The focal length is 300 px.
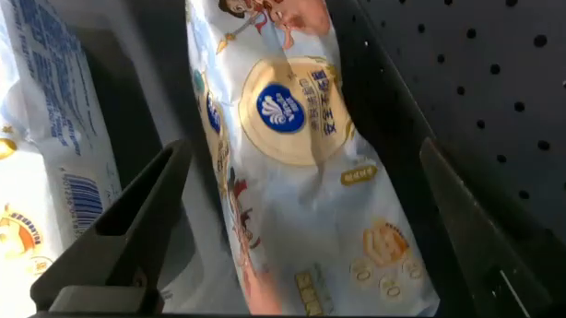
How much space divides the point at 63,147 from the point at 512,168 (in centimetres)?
24.7

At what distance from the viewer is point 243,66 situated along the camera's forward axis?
0.131m

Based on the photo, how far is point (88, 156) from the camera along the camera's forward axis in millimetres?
137

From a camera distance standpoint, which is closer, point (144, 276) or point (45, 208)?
point (144, 276)

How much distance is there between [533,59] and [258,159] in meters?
0.166

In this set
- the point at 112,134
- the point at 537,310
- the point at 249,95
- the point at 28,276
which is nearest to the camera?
the point at 537,310

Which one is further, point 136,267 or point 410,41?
point 410,41

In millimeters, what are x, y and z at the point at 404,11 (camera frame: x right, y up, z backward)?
(92, 112, -228)

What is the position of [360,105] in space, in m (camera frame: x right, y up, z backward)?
(0.073, 0.050, -0.282)

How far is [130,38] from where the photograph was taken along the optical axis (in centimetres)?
23.7

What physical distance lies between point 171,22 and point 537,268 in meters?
0.273

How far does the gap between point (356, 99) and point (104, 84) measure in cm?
21.1

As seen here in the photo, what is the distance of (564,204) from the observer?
17.5 centimetres

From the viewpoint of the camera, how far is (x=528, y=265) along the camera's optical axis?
6.9 cm

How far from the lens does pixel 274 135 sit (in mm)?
133

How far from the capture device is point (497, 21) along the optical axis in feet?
0.585

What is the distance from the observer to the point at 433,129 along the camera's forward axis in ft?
0.759

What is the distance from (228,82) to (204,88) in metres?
0.027

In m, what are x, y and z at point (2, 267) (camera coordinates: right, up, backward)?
(-0.091, -0.035, -0.096)

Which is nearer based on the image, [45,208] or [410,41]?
[45,208]

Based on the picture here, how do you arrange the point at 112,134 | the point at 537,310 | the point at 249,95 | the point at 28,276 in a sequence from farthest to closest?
1. the point at 112,134
2. the point at 249,95
3. the point at 28,276
4. the point at 537,310

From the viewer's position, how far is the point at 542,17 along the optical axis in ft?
0.527

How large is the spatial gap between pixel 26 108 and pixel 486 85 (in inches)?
9.59
